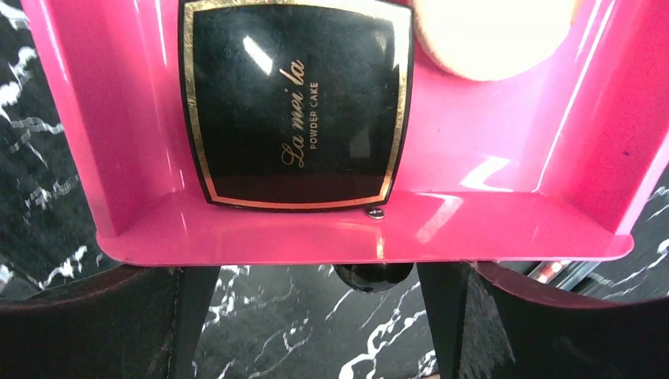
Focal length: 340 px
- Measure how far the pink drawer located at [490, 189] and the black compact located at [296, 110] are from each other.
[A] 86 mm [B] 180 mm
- A
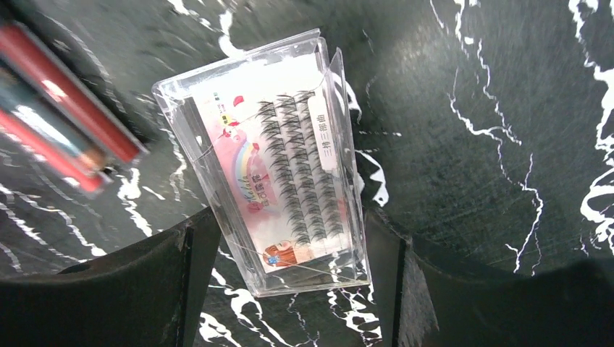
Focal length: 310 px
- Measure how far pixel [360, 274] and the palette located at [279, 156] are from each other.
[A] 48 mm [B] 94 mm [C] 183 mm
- B
